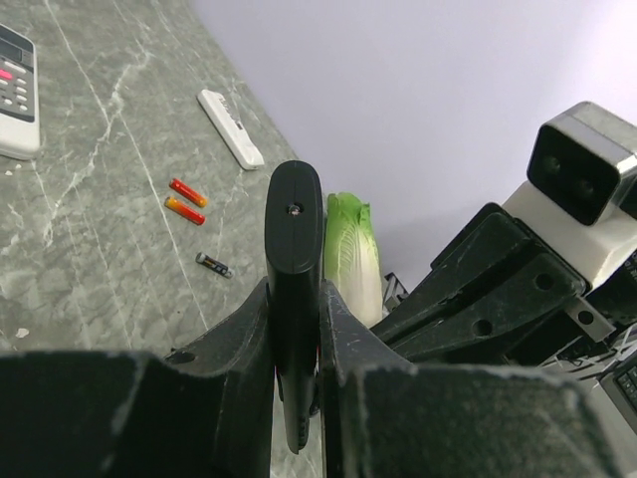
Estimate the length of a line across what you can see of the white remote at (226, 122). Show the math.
Physical span ≈ 13.4 cm
Edge pixels: (205, 89), (256, 168)
Span in pixels = √((256 - 205)² + (168 - 89)²) = 94 px
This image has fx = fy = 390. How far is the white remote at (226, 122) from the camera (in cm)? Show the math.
Distance = focal length × physical span / span in pixels = 390 × 13.4 / 94 = 55.6 cm
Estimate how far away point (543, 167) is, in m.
0.18
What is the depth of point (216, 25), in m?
0.77
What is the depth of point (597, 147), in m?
0.16
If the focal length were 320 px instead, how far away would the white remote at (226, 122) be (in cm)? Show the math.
Distance = focal length × physical span / span in pixels = 320 × 13.4 / 94 = 45.6 cm
